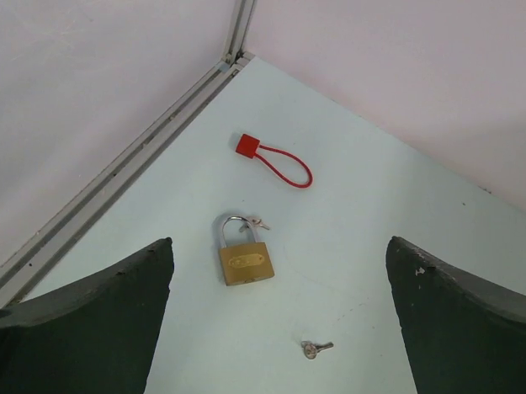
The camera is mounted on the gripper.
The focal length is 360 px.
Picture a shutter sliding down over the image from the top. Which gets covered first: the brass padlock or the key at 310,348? The brass padlock
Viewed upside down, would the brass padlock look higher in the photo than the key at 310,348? No
